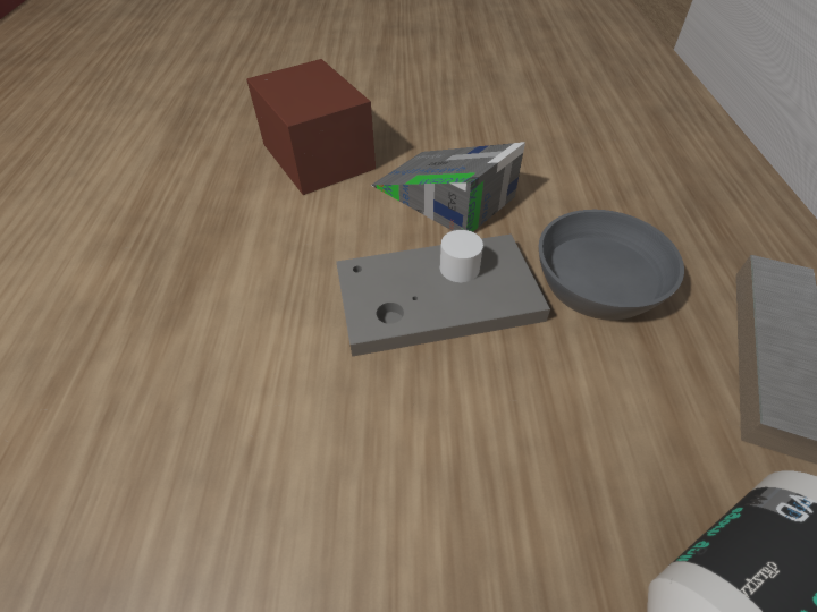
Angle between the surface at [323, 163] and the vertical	0°
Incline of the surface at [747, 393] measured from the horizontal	90°
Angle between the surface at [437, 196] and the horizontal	90°
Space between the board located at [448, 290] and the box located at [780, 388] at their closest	5 in
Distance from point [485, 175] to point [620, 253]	5 in
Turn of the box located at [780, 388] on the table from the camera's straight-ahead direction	23°
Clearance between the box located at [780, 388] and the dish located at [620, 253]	2 in
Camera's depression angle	50°
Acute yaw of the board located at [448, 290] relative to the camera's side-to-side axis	12°
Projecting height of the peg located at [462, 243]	1 in
